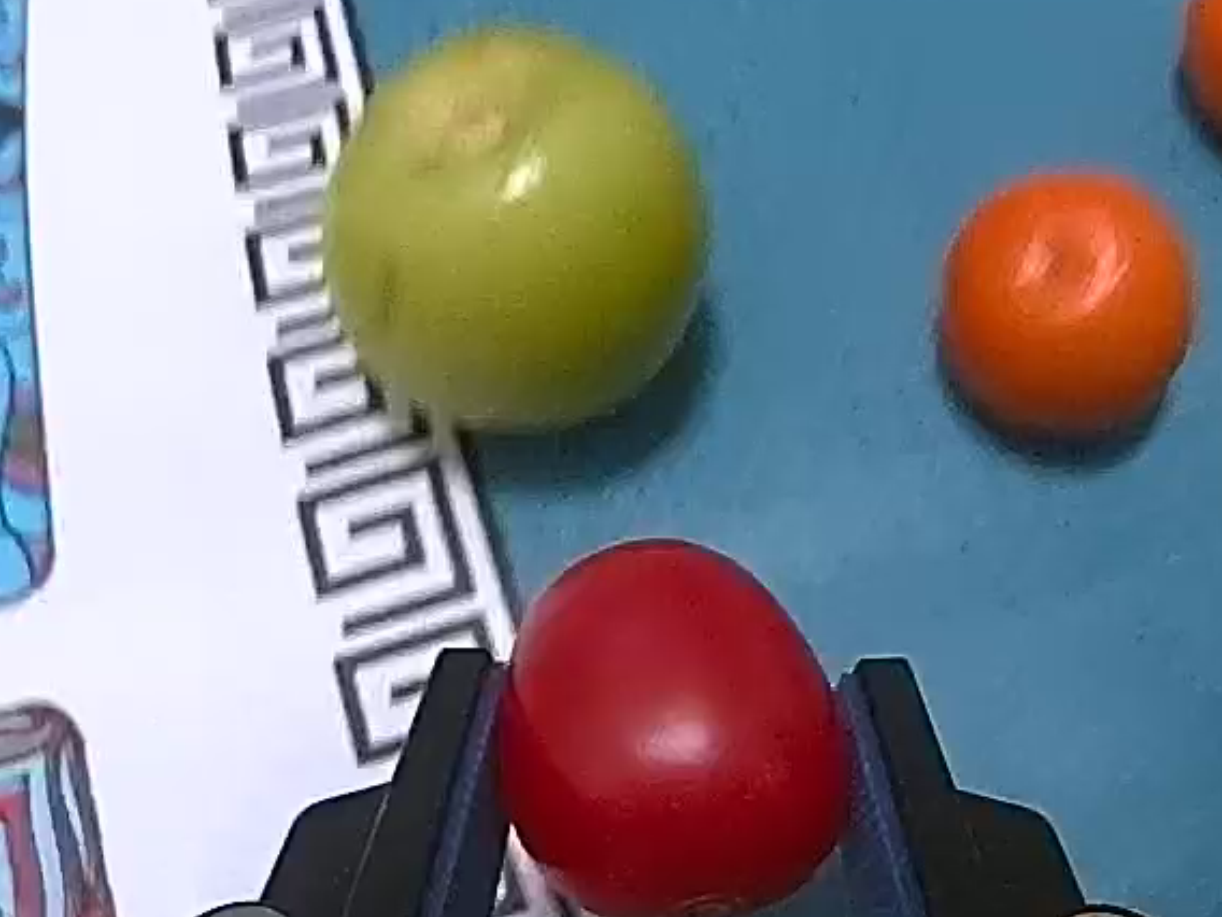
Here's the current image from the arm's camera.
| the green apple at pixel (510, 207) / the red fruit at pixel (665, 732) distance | 8 cm. |
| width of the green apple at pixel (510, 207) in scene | 5 cm. |
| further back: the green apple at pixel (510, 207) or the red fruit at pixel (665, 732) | The green apple. |
